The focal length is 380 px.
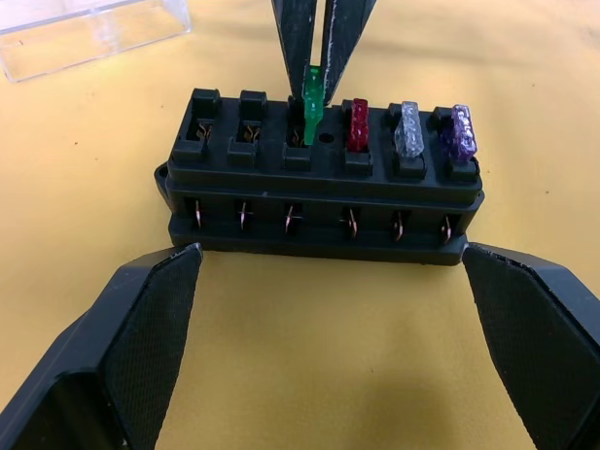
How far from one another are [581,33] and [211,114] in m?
0.24

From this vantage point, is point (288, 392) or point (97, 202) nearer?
point (288, 392)

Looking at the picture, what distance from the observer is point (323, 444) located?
3.58 inches

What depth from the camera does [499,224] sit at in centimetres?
13.5

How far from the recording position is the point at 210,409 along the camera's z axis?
9.3 cm

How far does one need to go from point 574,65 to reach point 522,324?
7.76 inches

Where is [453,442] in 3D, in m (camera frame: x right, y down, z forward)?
(0.037, 0.053, 0.092)

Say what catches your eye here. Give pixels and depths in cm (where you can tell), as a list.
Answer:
- green fuse [313,91]: 10.4 cm
- clear cover [83,23]

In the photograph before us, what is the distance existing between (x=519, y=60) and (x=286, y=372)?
0.20m

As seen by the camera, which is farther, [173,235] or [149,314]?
[173,235]

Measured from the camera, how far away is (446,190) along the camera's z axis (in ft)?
0.35

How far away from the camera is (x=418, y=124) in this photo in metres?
0.11

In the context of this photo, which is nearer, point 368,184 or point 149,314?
point 149,314

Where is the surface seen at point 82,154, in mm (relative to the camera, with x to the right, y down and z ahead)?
(-85, -28, 147)

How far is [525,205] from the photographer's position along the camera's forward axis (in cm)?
13.9

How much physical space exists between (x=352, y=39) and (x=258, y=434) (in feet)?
0.34

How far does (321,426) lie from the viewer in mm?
93

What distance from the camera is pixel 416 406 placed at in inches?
3.80
